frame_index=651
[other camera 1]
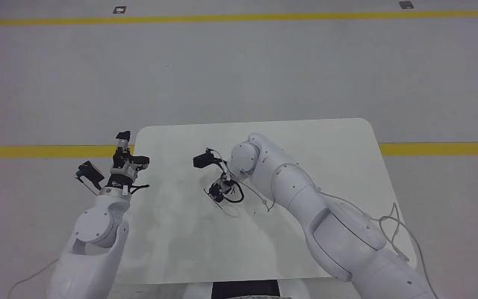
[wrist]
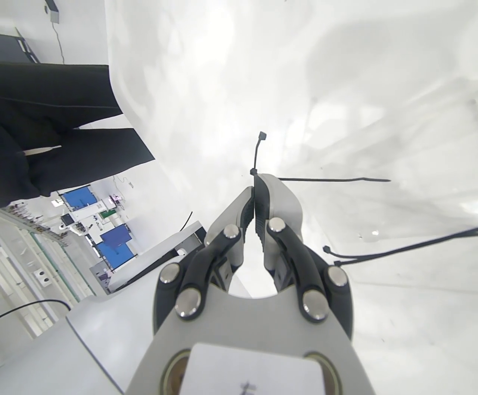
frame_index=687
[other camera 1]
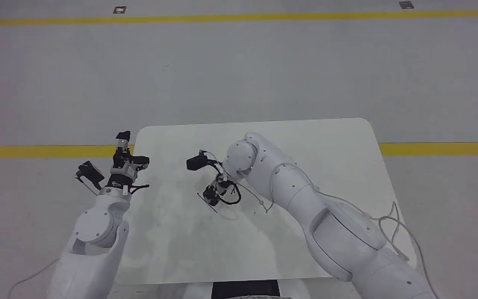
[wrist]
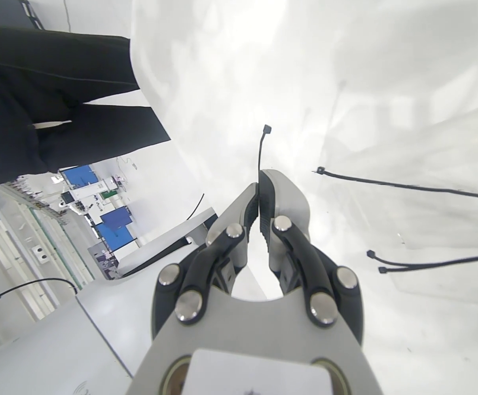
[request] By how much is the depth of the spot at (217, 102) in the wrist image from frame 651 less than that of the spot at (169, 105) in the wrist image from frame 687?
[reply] 0.114 m
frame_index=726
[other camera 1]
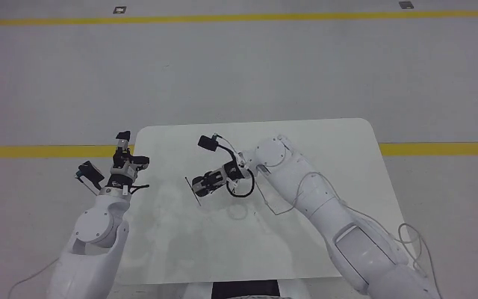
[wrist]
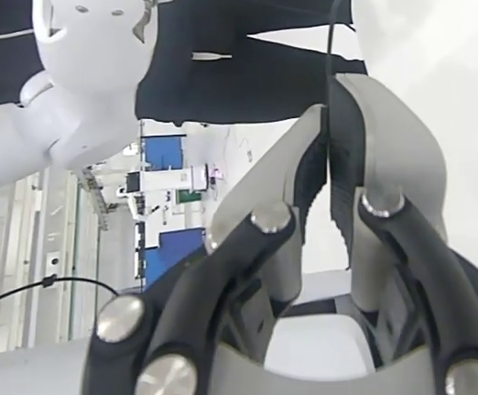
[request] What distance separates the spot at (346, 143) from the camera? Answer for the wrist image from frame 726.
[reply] Roughly 0.105 m
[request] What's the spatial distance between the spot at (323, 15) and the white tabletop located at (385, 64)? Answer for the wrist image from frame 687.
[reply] Roughly 0.054 m
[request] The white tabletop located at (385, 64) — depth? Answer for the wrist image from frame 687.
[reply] Roughly 0.092 m
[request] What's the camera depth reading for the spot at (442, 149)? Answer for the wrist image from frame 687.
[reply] Roughly 0.092 m
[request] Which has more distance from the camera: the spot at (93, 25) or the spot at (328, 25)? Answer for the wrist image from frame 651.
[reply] The spot at (93, 25)
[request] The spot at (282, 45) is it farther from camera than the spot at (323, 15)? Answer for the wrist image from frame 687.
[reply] Yes
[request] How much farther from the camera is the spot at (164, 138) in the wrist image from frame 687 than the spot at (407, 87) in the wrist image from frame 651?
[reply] 0.631 m
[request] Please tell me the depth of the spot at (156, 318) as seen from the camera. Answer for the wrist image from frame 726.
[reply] Roughly 0.082 m
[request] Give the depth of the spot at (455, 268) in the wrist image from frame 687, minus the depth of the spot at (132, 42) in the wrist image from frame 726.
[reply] -0.203 m
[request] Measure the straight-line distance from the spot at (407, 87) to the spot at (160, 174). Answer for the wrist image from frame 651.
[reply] Roughly 2.211 m
